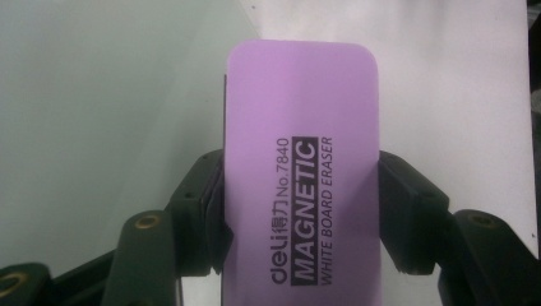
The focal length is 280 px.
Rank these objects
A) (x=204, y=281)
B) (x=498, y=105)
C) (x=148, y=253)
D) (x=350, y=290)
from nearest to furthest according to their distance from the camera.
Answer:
(x=148, y=253) < (x=350, y=290) < (x=204, y=281) < (x=498, y=105)

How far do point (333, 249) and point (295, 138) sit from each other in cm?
3.2

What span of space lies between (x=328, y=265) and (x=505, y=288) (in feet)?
0.125

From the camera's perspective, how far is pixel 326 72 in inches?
3.28

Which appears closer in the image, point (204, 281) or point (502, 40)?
point (204, 281)

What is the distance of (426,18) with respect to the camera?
20.9cm

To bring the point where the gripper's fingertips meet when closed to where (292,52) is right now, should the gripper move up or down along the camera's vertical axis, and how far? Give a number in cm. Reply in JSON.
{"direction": "up", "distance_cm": 3.8}

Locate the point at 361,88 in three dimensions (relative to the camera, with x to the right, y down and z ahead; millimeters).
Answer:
(27, -19, 83)

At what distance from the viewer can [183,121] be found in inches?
5.63

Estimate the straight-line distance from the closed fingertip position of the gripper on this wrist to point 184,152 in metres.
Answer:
0.065

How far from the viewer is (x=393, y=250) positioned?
75 mm

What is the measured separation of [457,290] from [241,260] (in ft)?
0.167

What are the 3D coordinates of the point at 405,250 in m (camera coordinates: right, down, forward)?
(0.034, 0.025, 0.071)

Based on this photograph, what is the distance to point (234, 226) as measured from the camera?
76mm

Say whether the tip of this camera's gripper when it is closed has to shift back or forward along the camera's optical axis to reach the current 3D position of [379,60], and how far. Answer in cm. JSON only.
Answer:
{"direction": "forward", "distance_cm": 8.3}

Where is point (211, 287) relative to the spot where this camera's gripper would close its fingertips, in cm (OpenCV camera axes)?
(-4.2, 6.5, 3.6)

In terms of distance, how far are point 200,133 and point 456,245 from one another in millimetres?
129

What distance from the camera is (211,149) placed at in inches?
6.51

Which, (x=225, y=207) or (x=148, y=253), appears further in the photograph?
(x=225, y=207)

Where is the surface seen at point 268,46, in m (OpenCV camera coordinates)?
(-0.001, -0.033, 0.084)

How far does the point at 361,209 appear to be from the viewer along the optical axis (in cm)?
7.8

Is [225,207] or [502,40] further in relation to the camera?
[502,40]

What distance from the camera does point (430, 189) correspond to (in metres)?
0.069

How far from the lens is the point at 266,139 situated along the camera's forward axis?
7.9 centimetres

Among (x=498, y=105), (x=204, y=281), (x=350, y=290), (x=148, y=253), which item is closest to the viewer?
(x=148, y=253)

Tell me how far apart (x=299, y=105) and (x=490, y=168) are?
0.528ft
